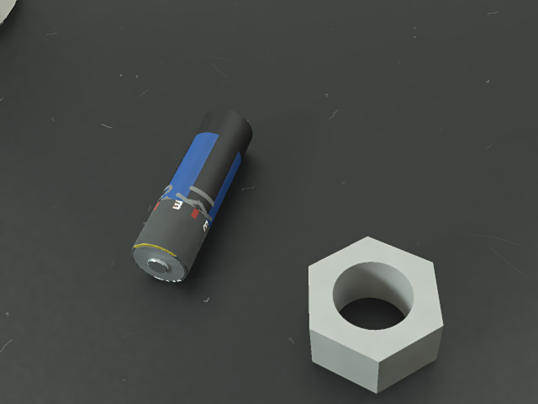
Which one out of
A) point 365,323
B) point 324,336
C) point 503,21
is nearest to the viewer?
point 324,336

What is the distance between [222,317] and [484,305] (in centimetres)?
8.7

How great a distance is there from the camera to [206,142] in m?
0.25

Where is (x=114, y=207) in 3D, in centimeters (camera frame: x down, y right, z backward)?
(0.2, -6.1, -25.9)

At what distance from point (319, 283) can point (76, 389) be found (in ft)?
0.28

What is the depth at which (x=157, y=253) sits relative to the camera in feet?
0.72

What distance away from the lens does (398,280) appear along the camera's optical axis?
0.21 metres

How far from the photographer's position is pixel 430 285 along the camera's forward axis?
19.9cm

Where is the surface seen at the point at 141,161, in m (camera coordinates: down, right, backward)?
(-0.017, -0.053, -0.275)

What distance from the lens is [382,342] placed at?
18.8cm

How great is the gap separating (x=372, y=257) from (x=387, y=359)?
0.04 m

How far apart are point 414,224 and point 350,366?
0.07 m

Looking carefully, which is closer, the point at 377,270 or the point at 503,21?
the point at 377,270

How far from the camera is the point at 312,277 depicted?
20.5 centimetres

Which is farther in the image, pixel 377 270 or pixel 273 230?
pixel 273 230

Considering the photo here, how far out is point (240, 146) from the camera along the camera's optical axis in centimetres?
25.6

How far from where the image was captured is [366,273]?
0.692 ft
